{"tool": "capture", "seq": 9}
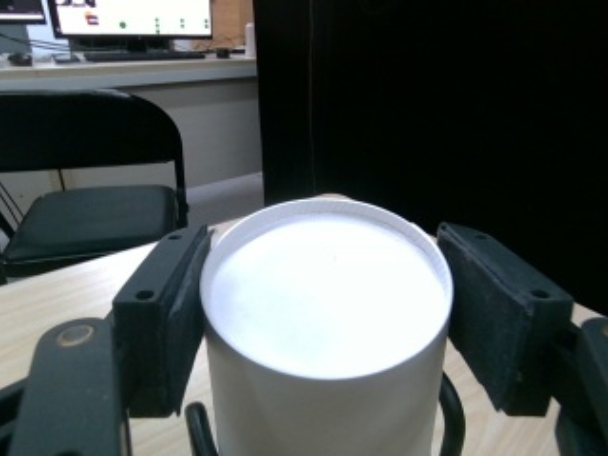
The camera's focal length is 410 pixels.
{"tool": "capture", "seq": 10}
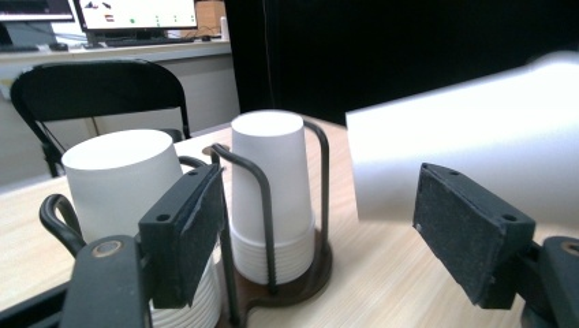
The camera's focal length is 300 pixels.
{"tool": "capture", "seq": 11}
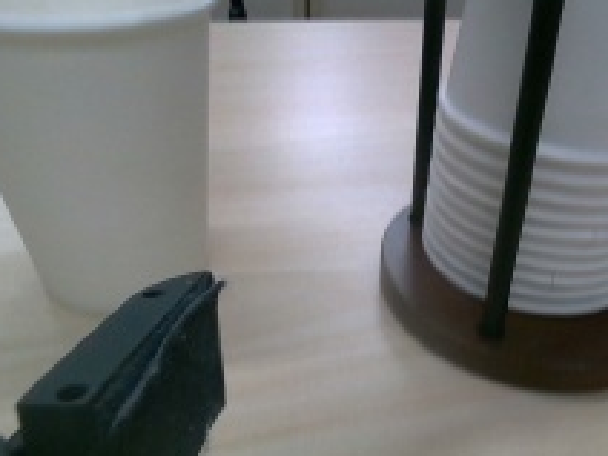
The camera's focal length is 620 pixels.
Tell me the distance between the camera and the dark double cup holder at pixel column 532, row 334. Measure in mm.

The camera sees the dark double cup holder at pixel column 532, row 334 at a depth of 177 mm.

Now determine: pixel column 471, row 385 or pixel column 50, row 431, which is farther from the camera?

Seen from the camera, of pixel column 471, row 385 and pixel column 50, row 431 the further one is pixel column 471, row 385.

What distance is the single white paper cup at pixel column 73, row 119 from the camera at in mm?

In camera coordinates, the single white paper cup at pixel column 73, row 119 has a depth of 163 mm.

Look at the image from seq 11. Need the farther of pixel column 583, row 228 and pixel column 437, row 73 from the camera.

Between pixel column 583, row 228 and pixel column 437, row 73, the one lying at greater depth is pixel column 437, row 73.

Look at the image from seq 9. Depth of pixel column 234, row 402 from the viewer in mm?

Pixel column 234, row 402 appears at a camera distance of 82 mm.

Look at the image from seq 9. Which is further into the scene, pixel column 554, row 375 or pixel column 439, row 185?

Given pixel column 554, row 375 and pixel column 439, row 185, the farther one from the lens is pixel column 439, row 185.

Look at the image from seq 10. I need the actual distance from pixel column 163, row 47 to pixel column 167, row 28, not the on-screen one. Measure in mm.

A straight line from pixel column 163, row 47 to pixel column 167, row 28 would be 347 mm long.

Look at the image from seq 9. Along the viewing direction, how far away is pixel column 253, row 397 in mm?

Pixel column 253, row 397 lies at roughly 77 mm from the camera.

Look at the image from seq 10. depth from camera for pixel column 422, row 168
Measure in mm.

The camera sees pixel column 422, row 168 at a depth of 98 mm.

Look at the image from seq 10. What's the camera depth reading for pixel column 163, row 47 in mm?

From the lens, pixel column 163, row 47 is about 1477 mm away.

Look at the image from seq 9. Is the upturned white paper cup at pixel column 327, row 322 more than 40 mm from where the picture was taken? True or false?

true

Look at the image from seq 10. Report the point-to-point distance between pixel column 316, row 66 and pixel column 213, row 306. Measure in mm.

The 3D distance between pixel column 316, row 66 and pixel column 213, row 306 comes to 1407 mm.

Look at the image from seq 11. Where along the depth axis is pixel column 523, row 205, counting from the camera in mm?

The photo places pixel column 523, row 205 at a depth of 154 mm.

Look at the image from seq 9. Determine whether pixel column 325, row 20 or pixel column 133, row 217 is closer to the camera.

In the comparison between pixel column 325, row 20 and pixel column 133, row 217, the closer to the camera is pixel column 133, row 217.

